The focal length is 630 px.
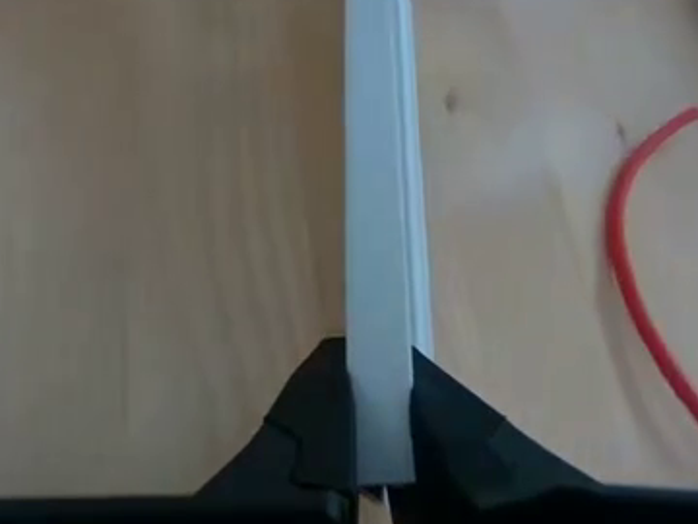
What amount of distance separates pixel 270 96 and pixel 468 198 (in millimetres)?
64

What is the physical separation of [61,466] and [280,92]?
109 mm

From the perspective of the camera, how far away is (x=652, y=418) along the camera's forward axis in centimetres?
18.3

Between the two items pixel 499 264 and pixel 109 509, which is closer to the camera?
pixel 109 509

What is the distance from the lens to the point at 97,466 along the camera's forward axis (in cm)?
11.6

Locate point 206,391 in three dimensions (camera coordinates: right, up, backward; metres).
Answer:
(-0.030, -0.027, -0.131)

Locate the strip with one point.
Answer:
(380,297)

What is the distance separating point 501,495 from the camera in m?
0.06

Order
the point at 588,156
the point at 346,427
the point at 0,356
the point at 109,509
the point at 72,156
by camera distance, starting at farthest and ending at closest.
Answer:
the point at 588,156 → the point at 72,156 → the point at 0,356 → the point at 346,427 → the point at 109,509

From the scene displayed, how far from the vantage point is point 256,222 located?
153mm

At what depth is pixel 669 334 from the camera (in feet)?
0.66

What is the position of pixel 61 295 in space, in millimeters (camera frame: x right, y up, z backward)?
(-61, -7, -128)

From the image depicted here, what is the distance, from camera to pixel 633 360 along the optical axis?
0.19m

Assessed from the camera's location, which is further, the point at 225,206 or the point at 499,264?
the point at 499,264

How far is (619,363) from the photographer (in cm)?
18.6

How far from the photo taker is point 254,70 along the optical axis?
173 millimetres

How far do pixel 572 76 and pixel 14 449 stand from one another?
21.7 cm

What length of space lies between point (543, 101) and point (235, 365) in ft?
0.49
